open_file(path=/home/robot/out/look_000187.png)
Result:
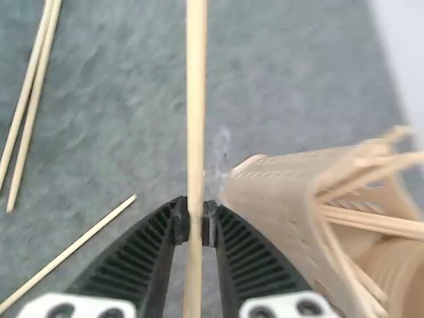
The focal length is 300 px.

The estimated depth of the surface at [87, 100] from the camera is 0.282m.
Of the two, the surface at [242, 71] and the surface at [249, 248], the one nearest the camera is the surface at [249, 248].
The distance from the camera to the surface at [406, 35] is 0.382m.
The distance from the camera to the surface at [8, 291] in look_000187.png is 0.255m.
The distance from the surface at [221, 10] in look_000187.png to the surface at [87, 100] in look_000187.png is 0.175m.
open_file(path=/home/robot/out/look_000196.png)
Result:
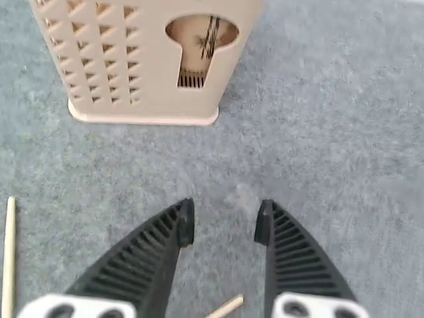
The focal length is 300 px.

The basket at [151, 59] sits 0.211m from the camera.
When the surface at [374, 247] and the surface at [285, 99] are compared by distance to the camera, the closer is the surface at [374, 247].
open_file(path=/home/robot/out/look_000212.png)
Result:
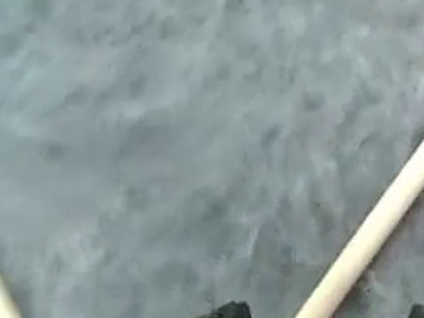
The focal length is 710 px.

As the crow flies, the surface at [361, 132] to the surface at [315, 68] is 0.019m.
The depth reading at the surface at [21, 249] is 0.181m.
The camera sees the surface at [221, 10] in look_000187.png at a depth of 0.333m.
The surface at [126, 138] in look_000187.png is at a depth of 0.294m.
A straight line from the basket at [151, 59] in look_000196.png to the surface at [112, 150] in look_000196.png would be 0.105m long.
